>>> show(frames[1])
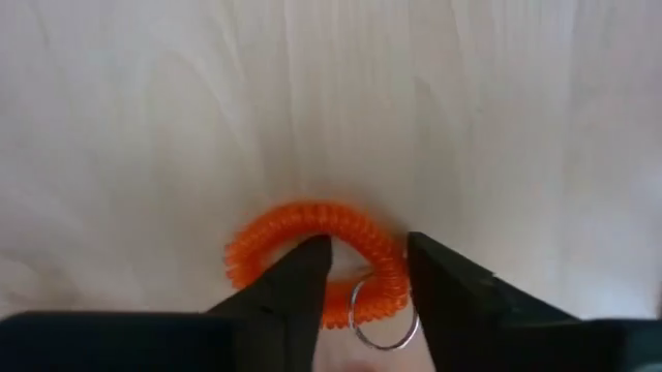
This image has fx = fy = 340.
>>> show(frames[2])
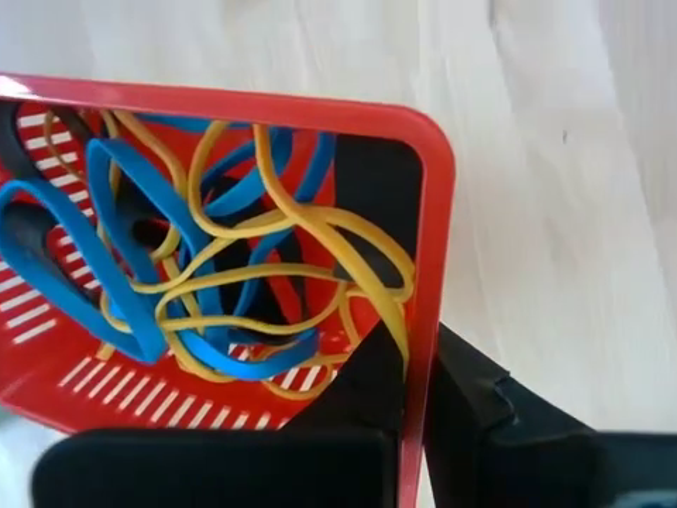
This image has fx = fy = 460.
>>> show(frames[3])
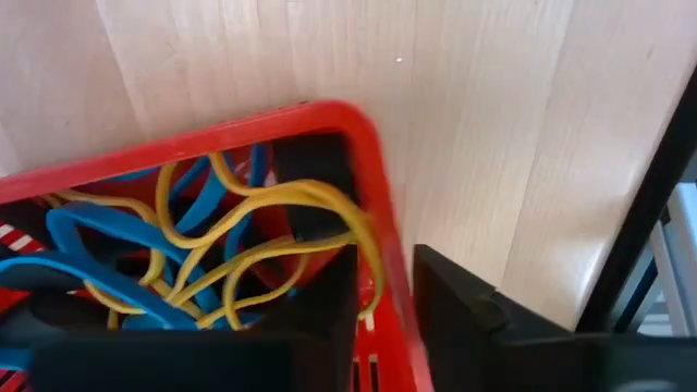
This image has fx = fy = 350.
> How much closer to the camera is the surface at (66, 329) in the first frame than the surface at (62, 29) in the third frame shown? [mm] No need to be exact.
70 millimeters
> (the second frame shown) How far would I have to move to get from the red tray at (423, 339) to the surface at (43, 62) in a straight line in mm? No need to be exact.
342 millimeters
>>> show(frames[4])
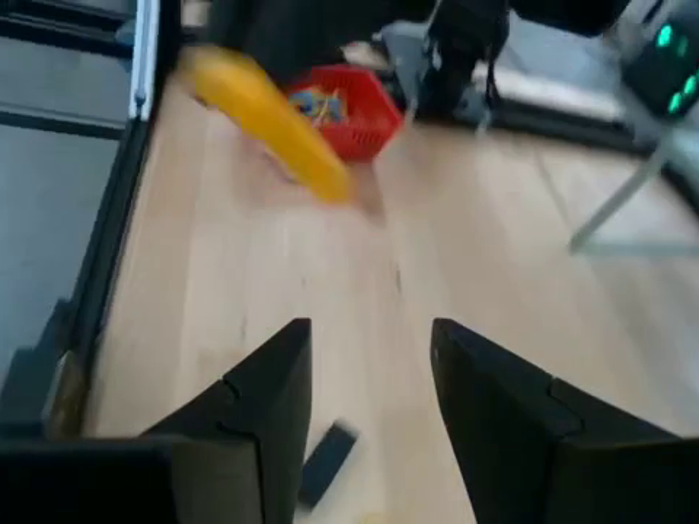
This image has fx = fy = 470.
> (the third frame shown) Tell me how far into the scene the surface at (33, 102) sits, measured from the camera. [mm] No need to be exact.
116 millimeters
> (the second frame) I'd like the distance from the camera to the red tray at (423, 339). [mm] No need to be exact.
84 millimeters
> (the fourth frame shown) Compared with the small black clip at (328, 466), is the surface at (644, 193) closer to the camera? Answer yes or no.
no
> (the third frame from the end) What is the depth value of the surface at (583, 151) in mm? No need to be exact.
216 millimeters
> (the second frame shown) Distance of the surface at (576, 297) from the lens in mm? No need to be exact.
225 millimeters
